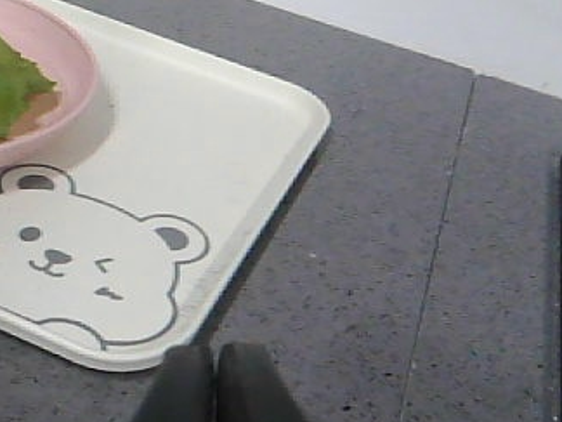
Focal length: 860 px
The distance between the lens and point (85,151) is 427 mm.
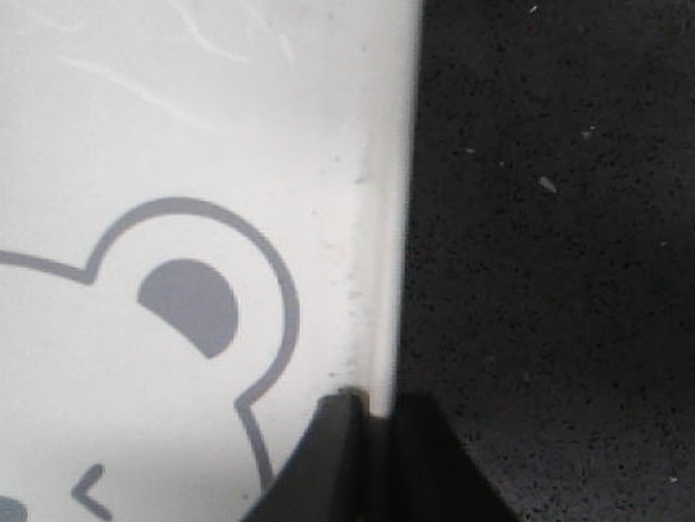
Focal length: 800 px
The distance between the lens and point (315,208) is 130 mm.
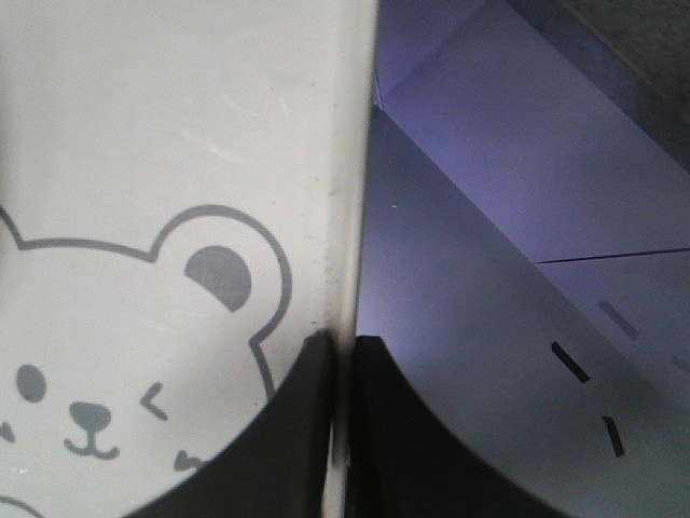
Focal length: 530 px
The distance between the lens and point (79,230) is 137 mm.
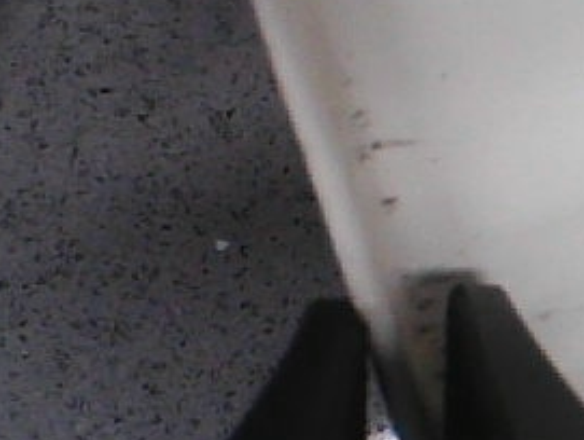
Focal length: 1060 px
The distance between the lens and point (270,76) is 290 mm.
